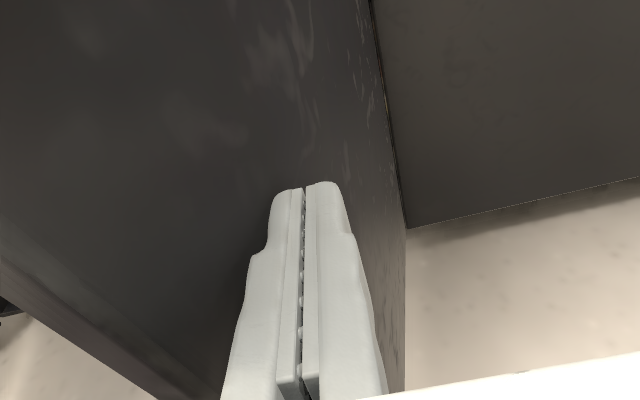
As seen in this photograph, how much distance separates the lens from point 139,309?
0.067 meters

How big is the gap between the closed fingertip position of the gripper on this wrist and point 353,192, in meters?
0.106

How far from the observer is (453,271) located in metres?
0.624

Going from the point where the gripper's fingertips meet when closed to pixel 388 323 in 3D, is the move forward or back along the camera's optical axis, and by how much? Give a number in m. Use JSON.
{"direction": "forward", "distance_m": 0.214}

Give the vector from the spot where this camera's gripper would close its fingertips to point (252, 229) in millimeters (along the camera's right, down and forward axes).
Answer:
(-17, 14, -36)

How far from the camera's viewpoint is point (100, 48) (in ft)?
0.208

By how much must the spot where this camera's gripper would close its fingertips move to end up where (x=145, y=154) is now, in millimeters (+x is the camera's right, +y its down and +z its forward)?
(-30, -4, -75)

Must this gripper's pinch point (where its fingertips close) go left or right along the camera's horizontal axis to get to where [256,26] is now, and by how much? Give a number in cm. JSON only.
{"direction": "left", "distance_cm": 1.8}

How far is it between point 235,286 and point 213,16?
7.1 cm

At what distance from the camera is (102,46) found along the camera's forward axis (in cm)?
6.4

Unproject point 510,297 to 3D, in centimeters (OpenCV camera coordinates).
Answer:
(28.8, 14.7, 56.8)

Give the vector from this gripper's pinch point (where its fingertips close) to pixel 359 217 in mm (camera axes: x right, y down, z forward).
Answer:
(31, 17, 117)

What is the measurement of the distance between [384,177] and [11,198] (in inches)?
14.87

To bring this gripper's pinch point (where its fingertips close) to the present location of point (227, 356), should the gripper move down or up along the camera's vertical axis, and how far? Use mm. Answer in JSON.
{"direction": "down", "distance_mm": 44}

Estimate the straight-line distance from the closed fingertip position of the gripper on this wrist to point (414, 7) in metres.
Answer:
0.333

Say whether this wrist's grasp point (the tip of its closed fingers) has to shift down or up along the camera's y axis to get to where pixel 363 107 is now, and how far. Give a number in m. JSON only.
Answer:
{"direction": "up", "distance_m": 0.072}

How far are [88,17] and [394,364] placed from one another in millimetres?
391

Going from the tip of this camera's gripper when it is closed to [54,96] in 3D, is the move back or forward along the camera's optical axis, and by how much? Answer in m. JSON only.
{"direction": "back", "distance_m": 0.091}

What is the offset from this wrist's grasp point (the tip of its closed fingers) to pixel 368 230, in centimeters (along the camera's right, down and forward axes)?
(4.1, 2.9, 14.7)

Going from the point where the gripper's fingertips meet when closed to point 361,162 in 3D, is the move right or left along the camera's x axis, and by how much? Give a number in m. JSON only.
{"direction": "right", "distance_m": 0.035}
